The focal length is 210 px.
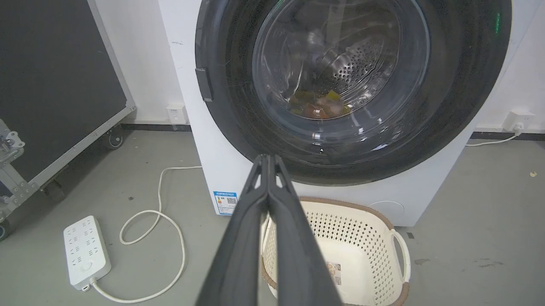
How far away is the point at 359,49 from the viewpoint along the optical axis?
383mm

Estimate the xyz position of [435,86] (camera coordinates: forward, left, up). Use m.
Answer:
(0.341, -0.279, 0.104)

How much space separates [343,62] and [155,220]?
2.453 feet

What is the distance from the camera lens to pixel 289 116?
0.473m

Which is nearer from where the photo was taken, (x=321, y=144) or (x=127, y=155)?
(x=321, y=144)

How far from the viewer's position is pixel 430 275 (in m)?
0.531

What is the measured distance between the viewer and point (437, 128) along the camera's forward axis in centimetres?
36.7

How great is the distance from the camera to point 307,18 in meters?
0.353

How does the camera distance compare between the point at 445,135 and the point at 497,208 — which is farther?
the point at 497,208

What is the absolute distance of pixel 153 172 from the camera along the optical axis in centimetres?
92.0

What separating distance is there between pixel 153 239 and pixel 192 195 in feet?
0.633

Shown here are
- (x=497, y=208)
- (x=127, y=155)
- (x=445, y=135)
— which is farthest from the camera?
(x=127, y=155)

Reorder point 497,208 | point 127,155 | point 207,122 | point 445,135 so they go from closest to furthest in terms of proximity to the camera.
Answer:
point 445,135
point 207,122
point 497,208
point 127,155

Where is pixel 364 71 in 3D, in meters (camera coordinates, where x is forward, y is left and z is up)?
(0.404, -0.185, 0.152)

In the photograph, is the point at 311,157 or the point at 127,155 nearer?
the point at 311,157

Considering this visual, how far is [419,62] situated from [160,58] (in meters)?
1.011

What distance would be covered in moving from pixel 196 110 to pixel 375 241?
0.548m

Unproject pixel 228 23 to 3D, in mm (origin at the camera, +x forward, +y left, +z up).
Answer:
(331, 67, 201)

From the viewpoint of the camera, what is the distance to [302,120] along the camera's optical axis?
478 millimetres

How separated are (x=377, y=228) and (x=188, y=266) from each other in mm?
520

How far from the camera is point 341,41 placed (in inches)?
14.85

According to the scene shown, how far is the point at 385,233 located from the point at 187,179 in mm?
731

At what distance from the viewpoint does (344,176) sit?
0.460 meters
